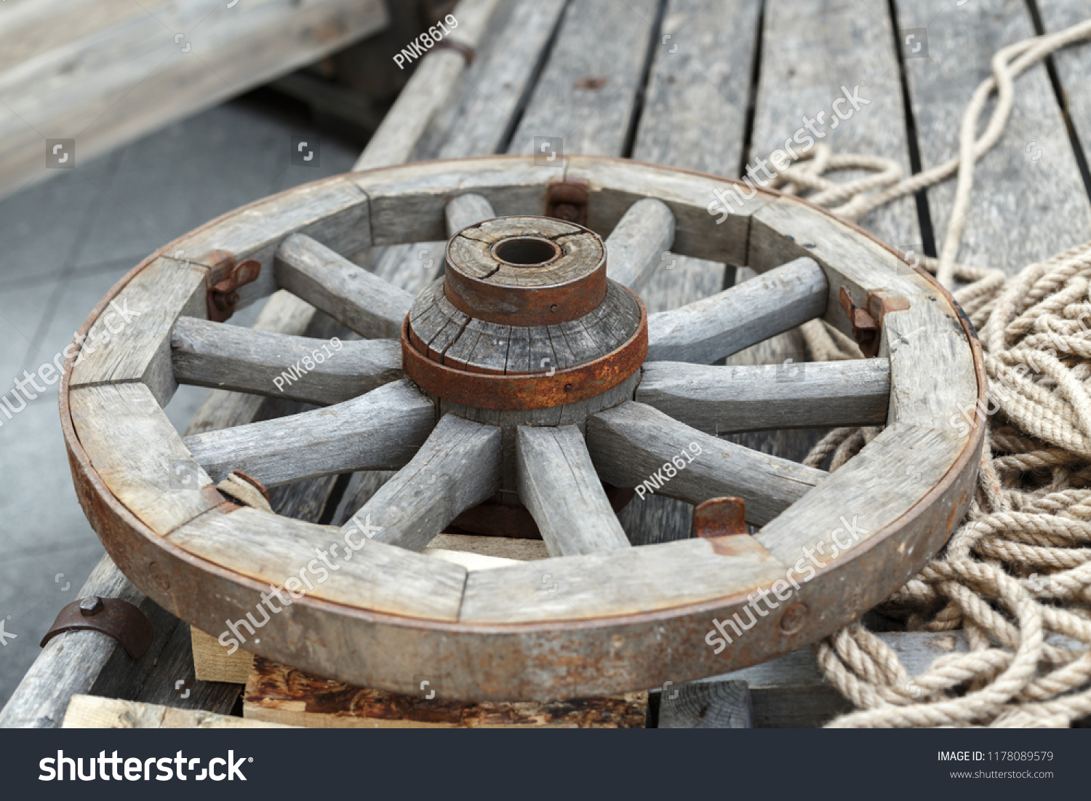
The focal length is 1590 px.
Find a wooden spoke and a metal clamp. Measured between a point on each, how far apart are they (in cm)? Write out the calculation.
Wooden spoke: pixel (769, 394), depth: about 126.1 cm
Metal clamp: pixel (106, 622), depth: about 121.0 cm
Offset in the image plane: about 54.1 cm
Depth offset = 126.1 - 121.0 = 5.1 cm
Total distance = sqrt(offset in the image plane^2 + depth offset^2) = sqrt(54.1^2 + 5.1^2) = 54.3 cm
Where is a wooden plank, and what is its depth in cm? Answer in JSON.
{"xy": [422, 707], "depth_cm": 111.5}
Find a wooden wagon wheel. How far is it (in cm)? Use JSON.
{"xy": [526, 425], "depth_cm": 120.7}
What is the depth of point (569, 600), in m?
1.039
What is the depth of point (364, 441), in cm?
122.3
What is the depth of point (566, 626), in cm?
102.2
